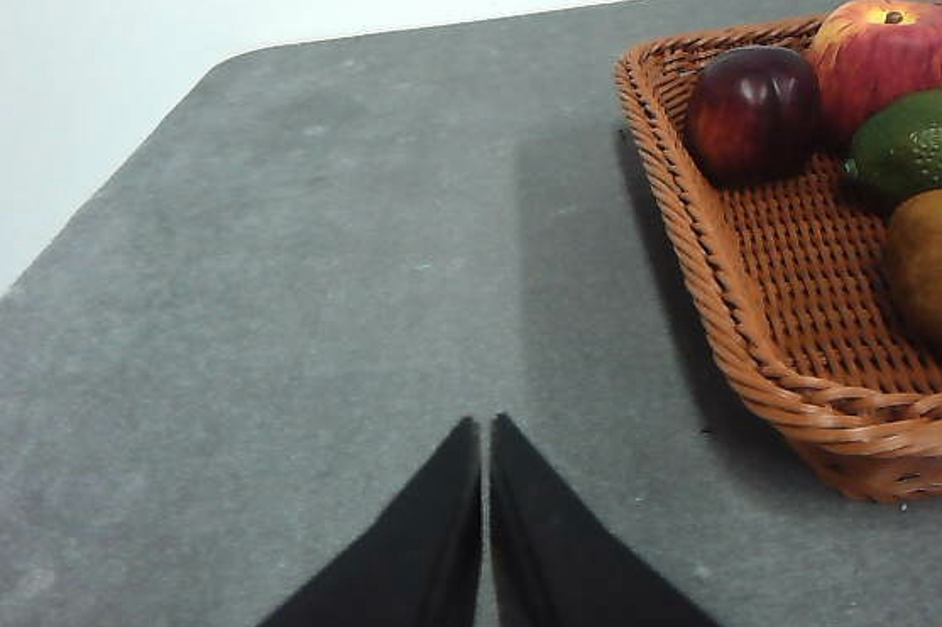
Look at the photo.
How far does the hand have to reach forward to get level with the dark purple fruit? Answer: 0.24 m
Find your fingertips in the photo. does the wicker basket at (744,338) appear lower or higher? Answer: higher
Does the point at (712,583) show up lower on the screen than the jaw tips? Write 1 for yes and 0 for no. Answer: 1
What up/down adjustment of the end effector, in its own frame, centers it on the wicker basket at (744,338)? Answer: down by 0.03 m
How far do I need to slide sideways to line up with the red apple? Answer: right by 0.18 m
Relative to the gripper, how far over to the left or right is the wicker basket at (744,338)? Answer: right by 0.07 m
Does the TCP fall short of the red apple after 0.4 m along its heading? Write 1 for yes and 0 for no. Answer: 0
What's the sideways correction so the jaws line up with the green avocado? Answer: right by 0.18 m
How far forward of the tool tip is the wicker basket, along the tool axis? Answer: 0.09 m
